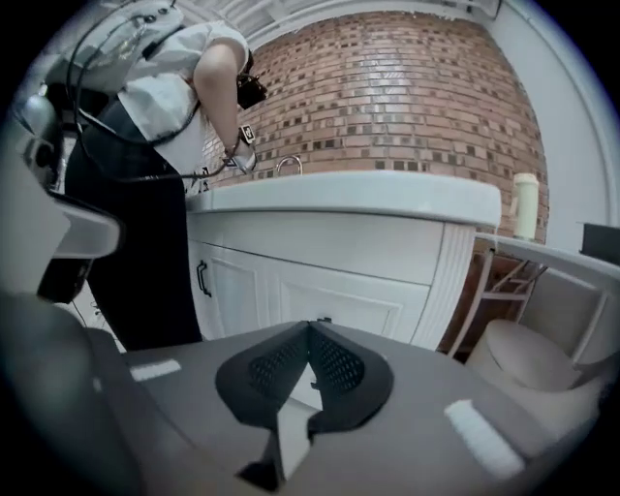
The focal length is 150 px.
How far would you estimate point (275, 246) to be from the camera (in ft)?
0.86

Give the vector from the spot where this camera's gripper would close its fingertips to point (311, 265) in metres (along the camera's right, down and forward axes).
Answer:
(0.007, -0.022, 0.133)

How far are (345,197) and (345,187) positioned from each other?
0.038ft

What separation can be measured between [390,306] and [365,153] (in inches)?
25.94

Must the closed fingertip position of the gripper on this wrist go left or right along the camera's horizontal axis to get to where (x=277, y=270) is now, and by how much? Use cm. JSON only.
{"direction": "left", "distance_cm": 5.8}

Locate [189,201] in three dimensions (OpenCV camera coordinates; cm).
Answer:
(-34.6, -12.8, 33.3)

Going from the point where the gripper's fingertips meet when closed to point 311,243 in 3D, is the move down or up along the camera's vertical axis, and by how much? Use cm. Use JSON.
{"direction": "up", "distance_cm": 5.9}

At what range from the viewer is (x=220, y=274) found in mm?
369

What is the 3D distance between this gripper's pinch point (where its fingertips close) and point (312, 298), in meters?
0.15

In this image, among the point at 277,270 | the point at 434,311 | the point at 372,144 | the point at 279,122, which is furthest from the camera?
the point at 279,122

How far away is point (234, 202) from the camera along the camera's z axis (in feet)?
0.81

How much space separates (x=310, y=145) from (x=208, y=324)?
3.160 ft

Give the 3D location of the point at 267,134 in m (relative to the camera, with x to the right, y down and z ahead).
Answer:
(-0.272, -0.705, 0.758)

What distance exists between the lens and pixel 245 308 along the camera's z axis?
345 millimetres

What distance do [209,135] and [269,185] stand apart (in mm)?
1676

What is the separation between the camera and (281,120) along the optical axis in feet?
2.32

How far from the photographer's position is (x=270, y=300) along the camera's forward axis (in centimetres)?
29.7

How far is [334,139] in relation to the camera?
2.034 ft

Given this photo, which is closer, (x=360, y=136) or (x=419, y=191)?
(x=419, y=191)

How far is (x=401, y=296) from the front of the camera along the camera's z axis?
0.605ft

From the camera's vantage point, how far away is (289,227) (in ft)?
0.80

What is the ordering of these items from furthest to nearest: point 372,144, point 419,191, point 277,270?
1. point 372,144
2. point 277,270
3. point 419,191

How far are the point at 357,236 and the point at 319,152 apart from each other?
0.66 meters

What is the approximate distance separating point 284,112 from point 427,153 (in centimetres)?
81.0

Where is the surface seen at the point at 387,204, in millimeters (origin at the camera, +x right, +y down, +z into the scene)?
(85, -47, 149)

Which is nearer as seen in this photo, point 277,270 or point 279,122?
point 277,270

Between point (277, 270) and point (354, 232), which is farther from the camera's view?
point (277, 270)
